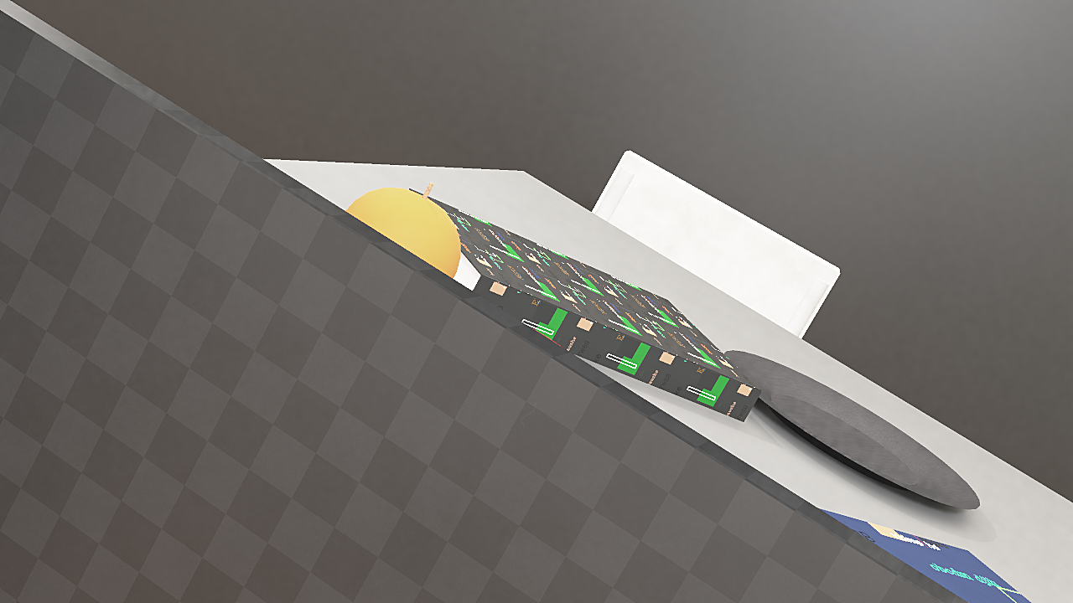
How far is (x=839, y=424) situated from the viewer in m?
1.443

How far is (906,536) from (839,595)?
1.271ft

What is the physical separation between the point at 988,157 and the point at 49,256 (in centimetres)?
364.9

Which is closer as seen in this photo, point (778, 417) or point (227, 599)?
point (227, 599)

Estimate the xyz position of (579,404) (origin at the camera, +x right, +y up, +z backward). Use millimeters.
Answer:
(13, -31, -547)

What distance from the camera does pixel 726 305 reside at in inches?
67.52

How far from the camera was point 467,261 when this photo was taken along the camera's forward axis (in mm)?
1199

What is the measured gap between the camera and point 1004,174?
404.3 cm

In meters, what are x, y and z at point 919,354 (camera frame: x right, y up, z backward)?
(0.872, -0.121, -4.131)

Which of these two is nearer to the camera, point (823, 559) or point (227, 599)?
point (823, 559)

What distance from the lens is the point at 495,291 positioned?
3.867 feet

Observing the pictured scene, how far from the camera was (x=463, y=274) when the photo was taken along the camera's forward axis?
3.931 feet

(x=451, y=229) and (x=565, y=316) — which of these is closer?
(x=451, y=229)

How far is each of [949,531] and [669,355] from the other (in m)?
0.251

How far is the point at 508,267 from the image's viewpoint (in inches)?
48.54

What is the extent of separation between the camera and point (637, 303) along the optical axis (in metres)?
1.350

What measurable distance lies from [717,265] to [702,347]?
1791 millimetres
